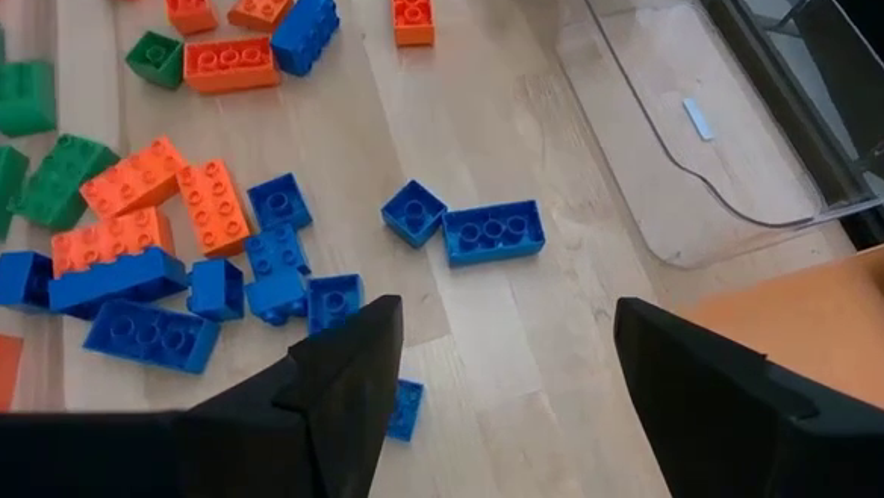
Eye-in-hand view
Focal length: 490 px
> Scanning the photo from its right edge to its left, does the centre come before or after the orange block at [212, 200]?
before
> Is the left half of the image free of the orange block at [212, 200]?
no
